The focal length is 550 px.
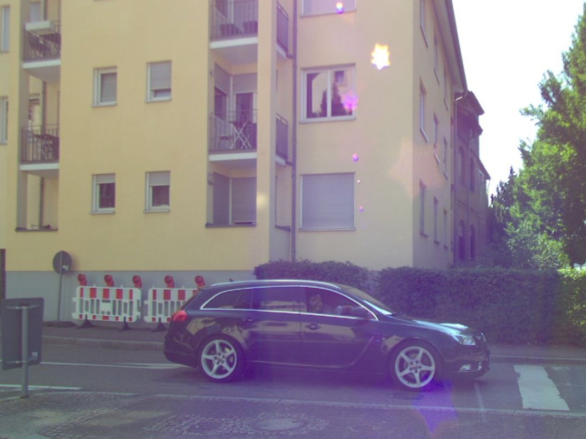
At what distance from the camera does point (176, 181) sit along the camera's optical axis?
47.5 ft

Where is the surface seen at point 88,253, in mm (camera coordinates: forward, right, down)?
(15241, -5278, 893)

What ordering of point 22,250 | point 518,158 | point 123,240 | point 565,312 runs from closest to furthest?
1. point 565,312
2. point 123,240
3. point 22,250
4. point 518,158

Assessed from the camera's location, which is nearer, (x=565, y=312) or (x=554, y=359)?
(x=554, y=359)

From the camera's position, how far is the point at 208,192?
1427 cm

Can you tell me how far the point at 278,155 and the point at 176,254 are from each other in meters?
3.50

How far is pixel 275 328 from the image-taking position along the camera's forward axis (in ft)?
24.6

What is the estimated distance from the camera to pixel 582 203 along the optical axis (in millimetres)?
21329

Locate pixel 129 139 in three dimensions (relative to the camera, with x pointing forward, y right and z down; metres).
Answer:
(15.10, -4.14, -1.97)

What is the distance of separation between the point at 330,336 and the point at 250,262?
6.45 metres

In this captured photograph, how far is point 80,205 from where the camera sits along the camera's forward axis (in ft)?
50.8

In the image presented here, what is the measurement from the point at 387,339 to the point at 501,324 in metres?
5.36

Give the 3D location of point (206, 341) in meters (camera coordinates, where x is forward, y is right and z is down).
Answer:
(7.88, -1.20, 1.67)

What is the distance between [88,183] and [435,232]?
432 inches

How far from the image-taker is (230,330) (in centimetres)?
767

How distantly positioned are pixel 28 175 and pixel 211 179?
6.06m

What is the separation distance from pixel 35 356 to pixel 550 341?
10.2 meters

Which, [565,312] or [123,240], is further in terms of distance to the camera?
[123,240]

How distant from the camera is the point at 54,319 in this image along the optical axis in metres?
15.5

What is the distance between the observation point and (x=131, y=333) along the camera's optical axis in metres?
13.9

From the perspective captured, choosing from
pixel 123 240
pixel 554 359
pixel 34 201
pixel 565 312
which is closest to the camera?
pixel 554 359

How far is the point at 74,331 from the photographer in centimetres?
1422

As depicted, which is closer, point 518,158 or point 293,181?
point 293,181
